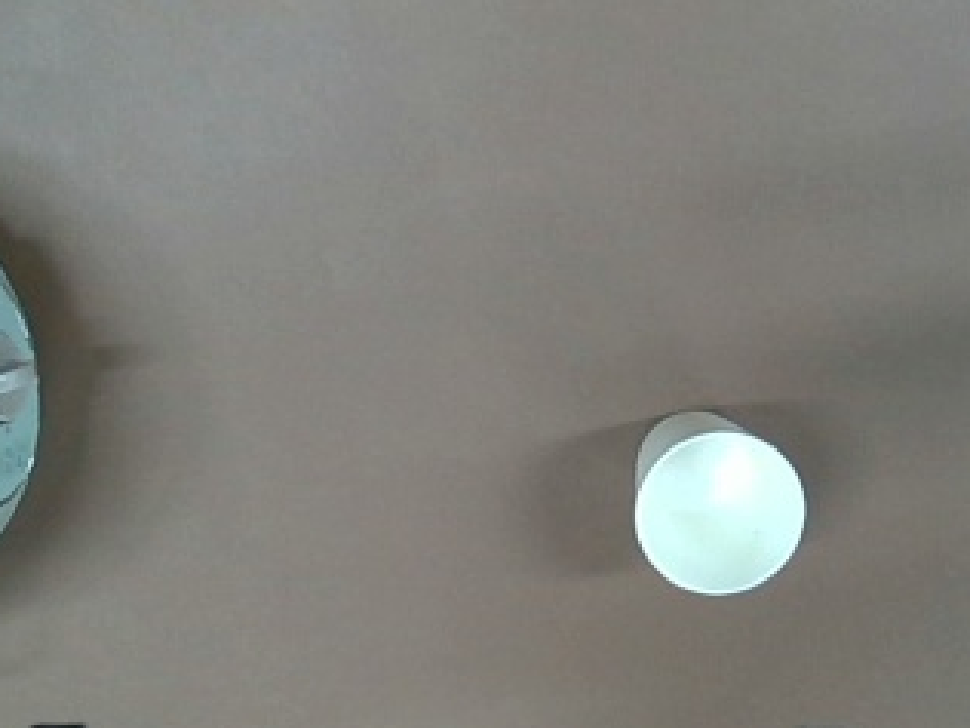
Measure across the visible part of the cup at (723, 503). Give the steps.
True size ≈ 7.3 cm
Endpoints: (636, 503), (802, 503)
Apparent size = 802 - 636 = 166 px
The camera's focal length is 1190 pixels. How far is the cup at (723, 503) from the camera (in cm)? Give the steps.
Depth = focal length × true size / apparent size = 1190 × 7.3 / 166 = 52.3 cm
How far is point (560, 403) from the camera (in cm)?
61.4
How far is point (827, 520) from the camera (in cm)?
62.7
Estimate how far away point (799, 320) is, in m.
0.607
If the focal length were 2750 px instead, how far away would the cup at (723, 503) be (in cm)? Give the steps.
Depth = focal length × true size / apparent size = 2750 × 7.3 / 166 = 120.9 cm
